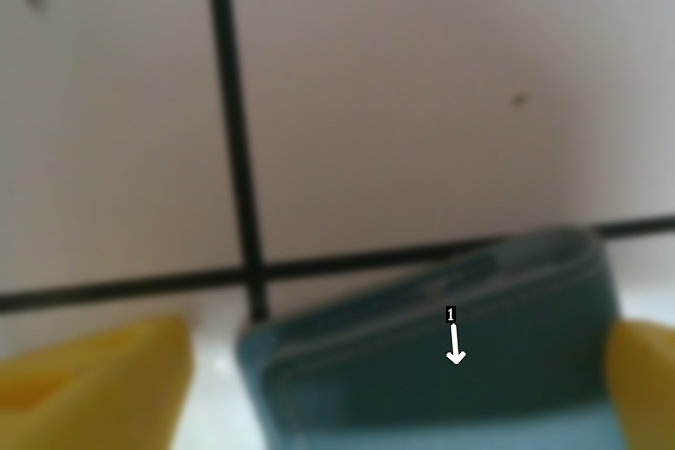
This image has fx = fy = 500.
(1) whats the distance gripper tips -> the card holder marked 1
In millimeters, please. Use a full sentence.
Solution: The card holder marked 1 lies roughly 12 mm from the fingertips.
